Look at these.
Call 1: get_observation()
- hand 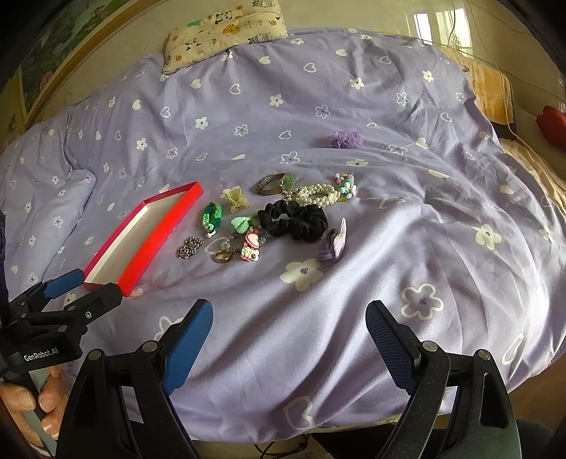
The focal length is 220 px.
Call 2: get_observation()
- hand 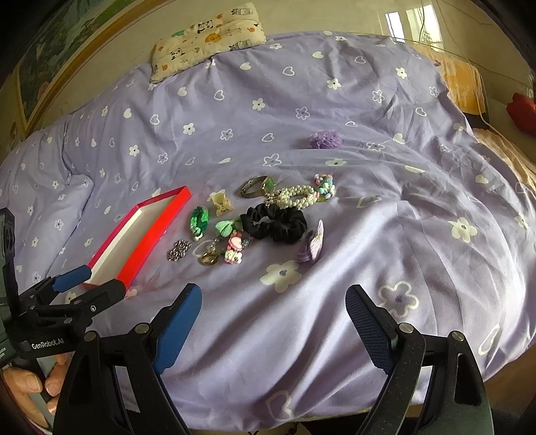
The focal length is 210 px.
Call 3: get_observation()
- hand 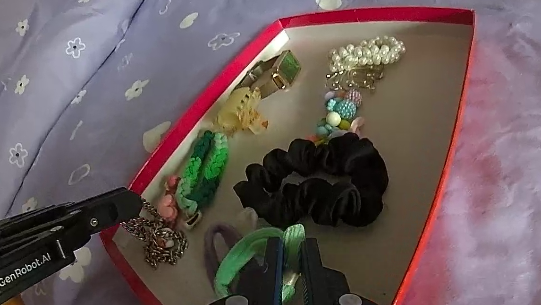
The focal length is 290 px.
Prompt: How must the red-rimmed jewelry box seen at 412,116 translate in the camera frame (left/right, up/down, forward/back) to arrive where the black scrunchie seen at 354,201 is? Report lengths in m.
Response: left: 0.049 metres; down: 0.049 metres; back: 0.041 metres

